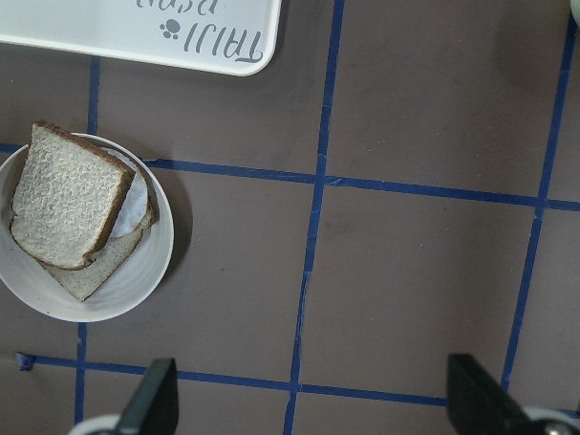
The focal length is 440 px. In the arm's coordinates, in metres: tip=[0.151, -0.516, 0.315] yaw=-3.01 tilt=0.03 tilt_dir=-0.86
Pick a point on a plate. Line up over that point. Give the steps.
Plate: pixel (137, 277)
Spot straight below the gripper: (292, 232)
Offset right in the image: about -0.172 m
Offset up in the image: about -0.046 m
Image right, in the arm's axes = (cos(yaw), sin(yaw)) = (cos(-3.01), sin(-3.01)) = (-0.991, -0.131)
Image up, in the arm's axes = (-sin(yaw), cos(yaw)) = (0.131, -0.991)
Move = offset right * image right + offset up * image up = -0.172 * (-0.991, -0.131) + (-0.046) * (0.131, -0.991) = (0.164, 0.068) m
New position = tip + move = (0.151, -0.516) + (0.164, 0.068) = (0.315, -0.448) m
Length of the move = sqrt(0.164^2 + 0.068^2) = 0.178 m
Lined up before the move (within 0.02 m)? 0.178 >= 0.02, so no
